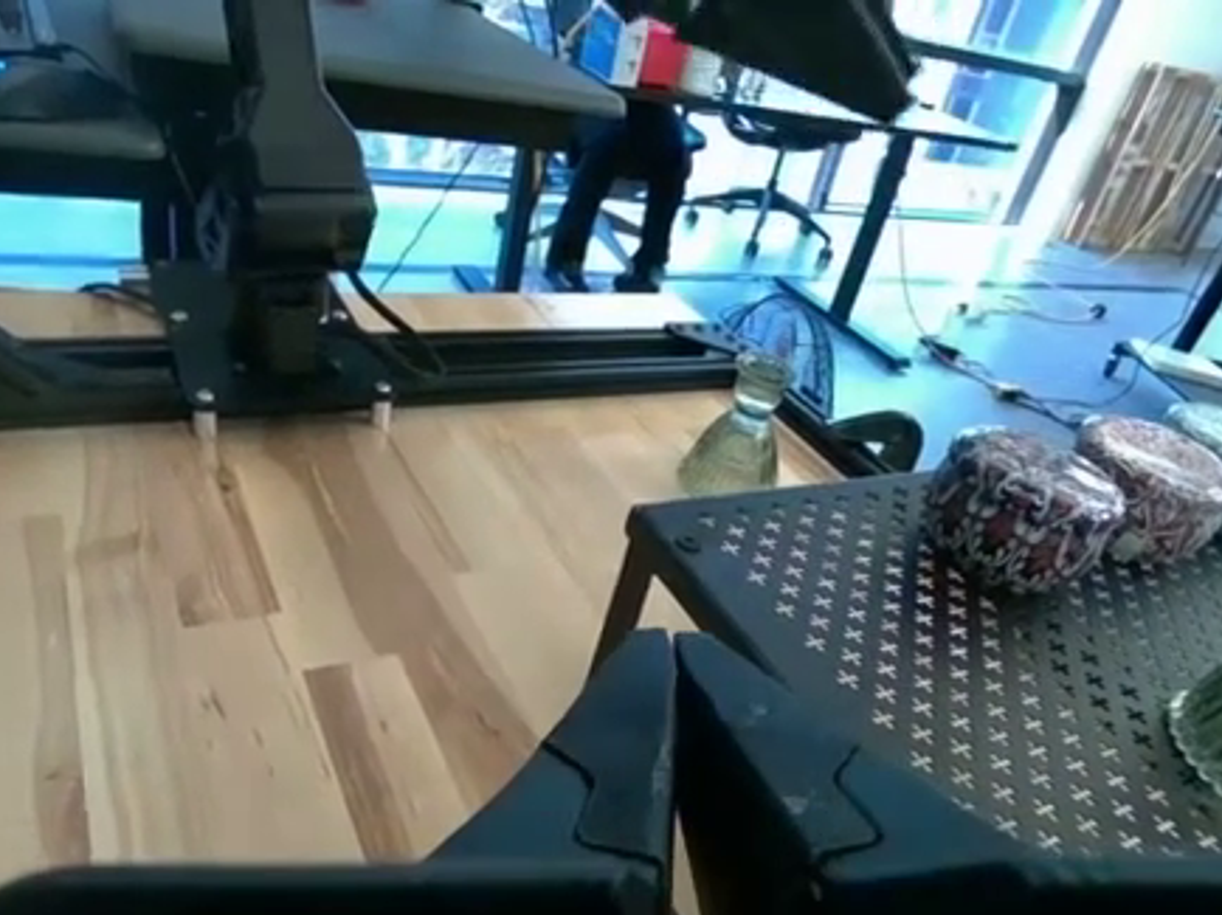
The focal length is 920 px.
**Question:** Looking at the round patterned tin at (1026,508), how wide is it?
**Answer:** approx. 5.9 cm

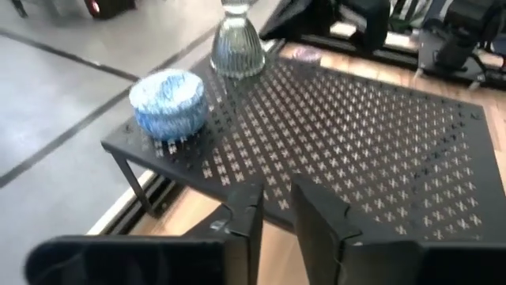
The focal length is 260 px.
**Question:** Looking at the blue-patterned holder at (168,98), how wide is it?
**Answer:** approx. 5.7 cm

